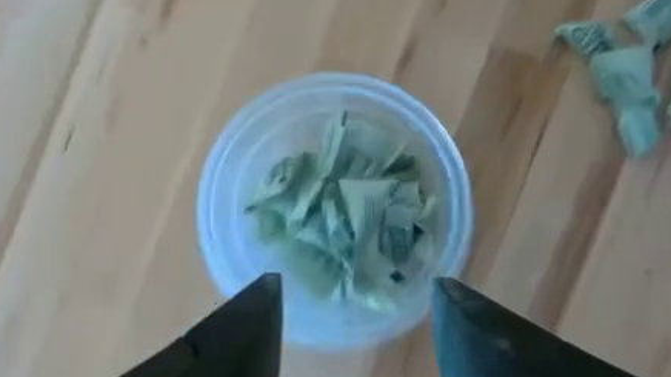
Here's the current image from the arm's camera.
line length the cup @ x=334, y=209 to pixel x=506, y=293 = 12 centimeters.
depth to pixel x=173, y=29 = 30 centimeters.
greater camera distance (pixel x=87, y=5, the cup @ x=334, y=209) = Pixel x=87, y=5.
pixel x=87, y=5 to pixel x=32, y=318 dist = 19 centimeters.
